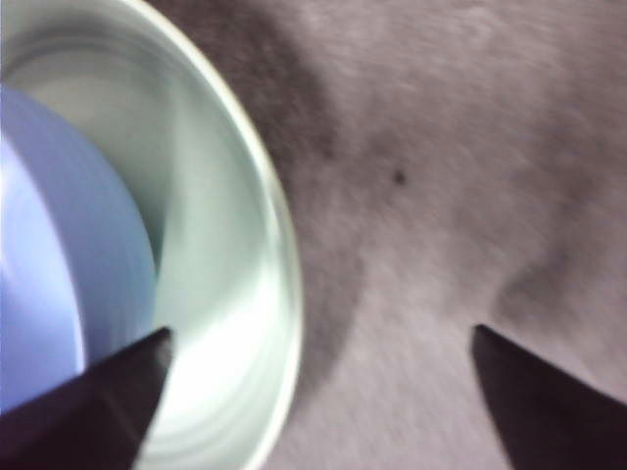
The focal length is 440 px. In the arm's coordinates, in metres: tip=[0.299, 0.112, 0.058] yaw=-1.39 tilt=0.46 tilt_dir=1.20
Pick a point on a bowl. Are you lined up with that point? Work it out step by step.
Bowl: at (105, 63)
Where the gripper would land: (354, 313)
Gap right in the image ~ -0.093 m
Gap up in the image ~ 0.084 m
Image right, in the arm's axes = (cos(yaw), sin(yaw)) = (cos(-1.39), sin(-1.39)) = (0.180, -0.984)
Image up, in the arm's axes = (-sin(yaw), cos(yaw)) = (0.984, 0.180)
Move = gap right * image right + gap up * image up = -0.093 * (0.180, -0.984) + 0.084 * (0.984, 0.180) = (0.066, 0.107) m
Goal = tip + move = (0.299, 0.112) + (0.066, 0.107) = (0.365, 0.219) m
Distance to move = sqrt(0.066**2 + 0.107**2) = 0.126 m
Lined up (within 0.02 m)? 0.126 >= 0.02, so no
